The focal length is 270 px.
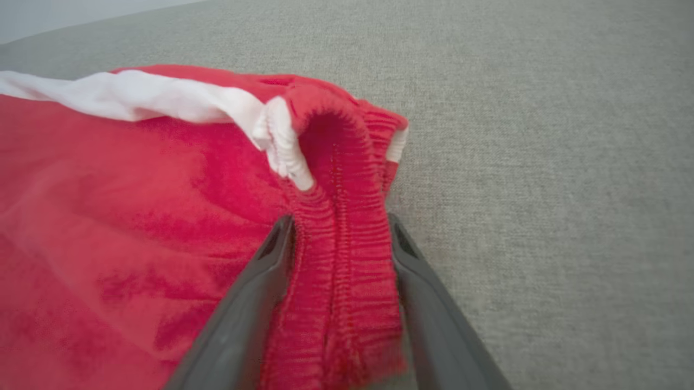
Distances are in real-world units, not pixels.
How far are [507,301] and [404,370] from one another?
43 mm

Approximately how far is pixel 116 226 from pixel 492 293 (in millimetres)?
160

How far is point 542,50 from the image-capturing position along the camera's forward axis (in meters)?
0.14

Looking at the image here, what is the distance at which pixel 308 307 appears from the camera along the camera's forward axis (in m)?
0.09

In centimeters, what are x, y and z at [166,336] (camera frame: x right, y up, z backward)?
(-6.6, -4.3, -9.2)

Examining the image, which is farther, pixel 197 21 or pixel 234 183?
pixel 197 21

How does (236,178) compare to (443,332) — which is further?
(236,178)

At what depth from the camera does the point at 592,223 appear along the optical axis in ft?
0.32

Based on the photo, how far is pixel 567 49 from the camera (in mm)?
143

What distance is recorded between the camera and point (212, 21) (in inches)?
8.97

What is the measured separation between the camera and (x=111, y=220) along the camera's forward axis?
0.12m

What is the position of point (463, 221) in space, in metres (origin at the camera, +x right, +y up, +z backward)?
(0.045, -0.003, -0.105)

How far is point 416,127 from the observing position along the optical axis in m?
0.13

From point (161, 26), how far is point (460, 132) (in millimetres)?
297

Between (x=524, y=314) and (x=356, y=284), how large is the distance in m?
0.06

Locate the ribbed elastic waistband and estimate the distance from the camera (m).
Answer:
(335, 282), 0.093 m

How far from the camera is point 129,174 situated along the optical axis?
0.13 m

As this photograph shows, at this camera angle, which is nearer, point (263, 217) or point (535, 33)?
point (263, 217)
